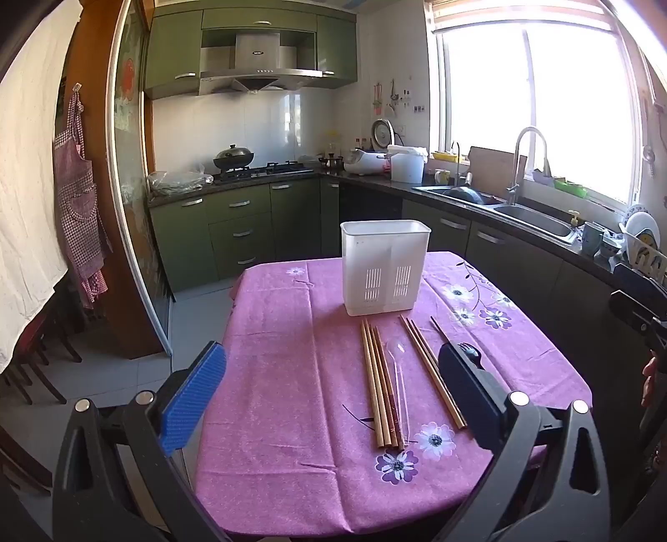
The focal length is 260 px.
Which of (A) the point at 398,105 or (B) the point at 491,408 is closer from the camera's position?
(B) the point at 491,408

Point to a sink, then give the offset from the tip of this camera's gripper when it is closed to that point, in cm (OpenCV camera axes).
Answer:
(533, 217), offset (97.3, -30.2, 79.6)

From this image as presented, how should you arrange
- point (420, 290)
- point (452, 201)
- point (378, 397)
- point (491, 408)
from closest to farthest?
point (491, 408), point (378, 397), point (420, 290), point (452, 201)

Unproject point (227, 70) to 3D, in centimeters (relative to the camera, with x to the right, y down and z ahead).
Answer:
(-70.6, -138.9, 123.8)

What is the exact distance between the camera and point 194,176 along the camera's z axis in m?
1.525

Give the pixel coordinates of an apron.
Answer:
[78, 217]

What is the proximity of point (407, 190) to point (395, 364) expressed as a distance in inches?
38.63

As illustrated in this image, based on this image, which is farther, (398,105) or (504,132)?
(398,105)

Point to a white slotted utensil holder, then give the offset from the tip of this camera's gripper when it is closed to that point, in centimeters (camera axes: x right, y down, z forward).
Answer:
[385,267], offset (8.9, -4.4, 27.9)

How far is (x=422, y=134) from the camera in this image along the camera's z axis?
1543 mm

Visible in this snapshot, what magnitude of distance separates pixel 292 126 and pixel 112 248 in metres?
1.852

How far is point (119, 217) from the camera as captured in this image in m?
0.830

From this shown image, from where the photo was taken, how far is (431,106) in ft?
4.556

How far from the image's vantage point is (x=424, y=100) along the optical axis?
4.630 ft

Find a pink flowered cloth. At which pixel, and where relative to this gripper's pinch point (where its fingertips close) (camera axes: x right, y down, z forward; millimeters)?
[283, 375], offset (-67, 109, 206)

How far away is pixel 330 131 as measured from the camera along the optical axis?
2236mm

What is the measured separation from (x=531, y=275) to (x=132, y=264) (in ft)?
5.376

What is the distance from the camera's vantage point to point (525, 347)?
346 mm

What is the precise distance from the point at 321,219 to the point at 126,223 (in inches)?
56.18

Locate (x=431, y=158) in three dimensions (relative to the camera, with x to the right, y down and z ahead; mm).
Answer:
(692, -794, 1550)

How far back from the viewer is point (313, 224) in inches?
79.24

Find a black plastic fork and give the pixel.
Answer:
(471,355)

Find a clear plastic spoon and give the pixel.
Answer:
[398, 375]
